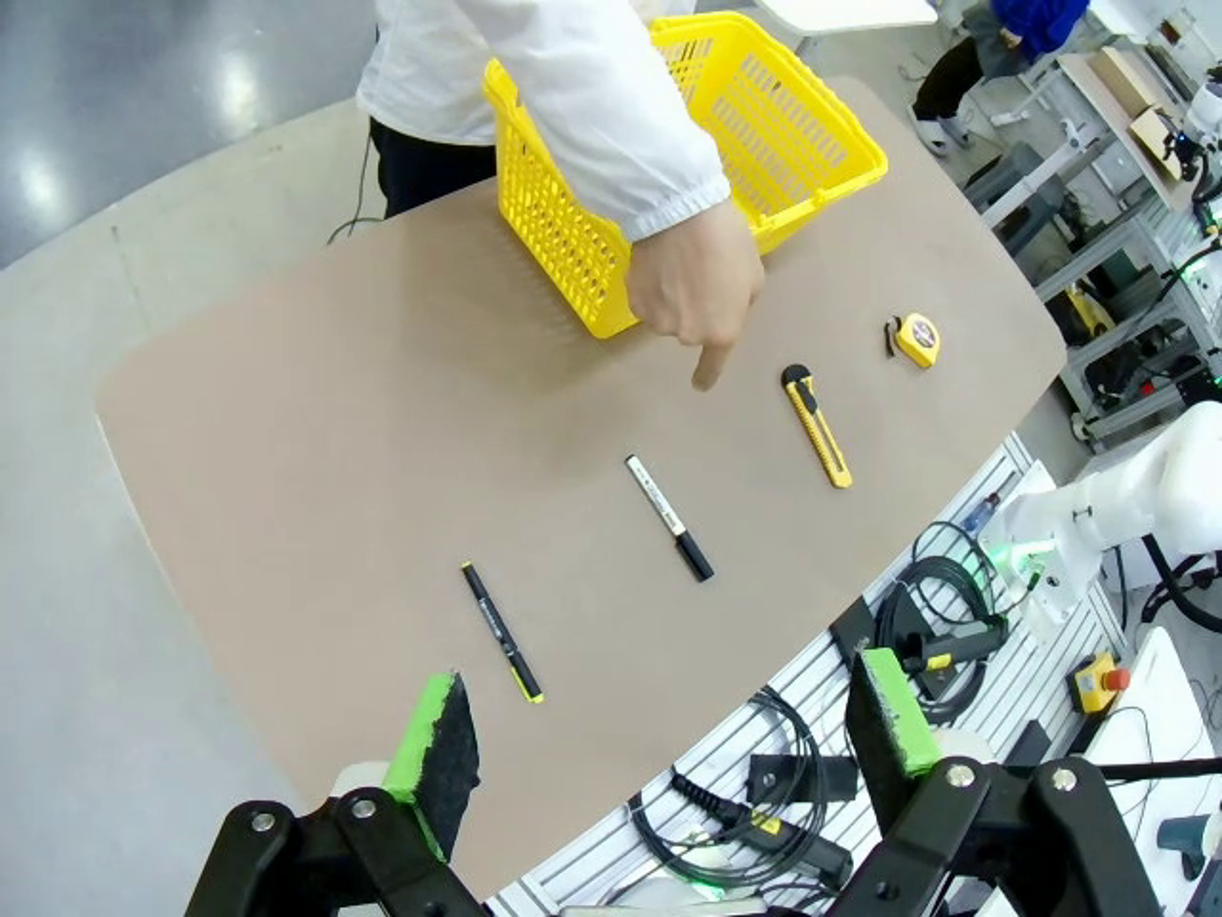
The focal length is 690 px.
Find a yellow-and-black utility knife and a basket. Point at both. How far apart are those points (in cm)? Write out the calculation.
Yellow-and-black utility knife: pixel (799, 383), depth: about 72.7 cm
Basket: pixel (795, 148), depth: about 69.4 cm
Gap across the image: about 26.3 cm
Depth gap = 72.7 - 69.4 = 3.3 cm
Distance = sqrt(gap across the image^2 + depth gap^2) = sqrt(26.3^2 + 3.3^2) = 26.5 cm
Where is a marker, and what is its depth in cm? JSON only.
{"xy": [684, 543], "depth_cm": 64.0}
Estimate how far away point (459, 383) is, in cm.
63.1
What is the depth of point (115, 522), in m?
1.26
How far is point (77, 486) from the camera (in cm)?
124.8
